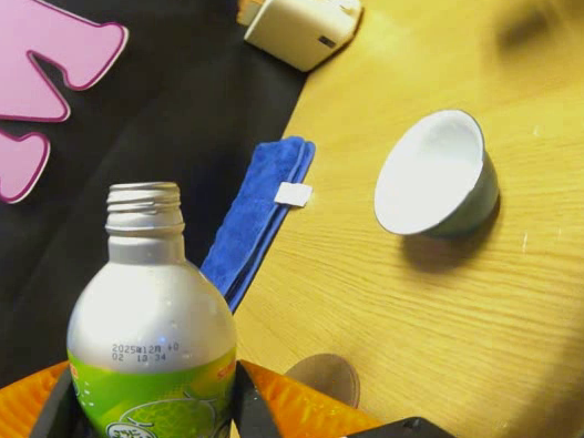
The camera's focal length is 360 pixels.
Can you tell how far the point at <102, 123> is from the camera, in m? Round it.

Close to 0.45 m.

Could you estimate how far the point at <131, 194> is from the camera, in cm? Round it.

10 cm, roughly.

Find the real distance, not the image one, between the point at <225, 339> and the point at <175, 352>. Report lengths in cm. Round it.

They're about 2 cm apart.

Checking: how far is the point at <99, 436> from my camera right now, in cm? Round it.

It's about 9 cm away.

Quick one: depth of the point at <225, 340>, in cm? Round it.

It's 11 cm away.

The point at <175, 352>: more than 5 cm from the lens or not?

yes

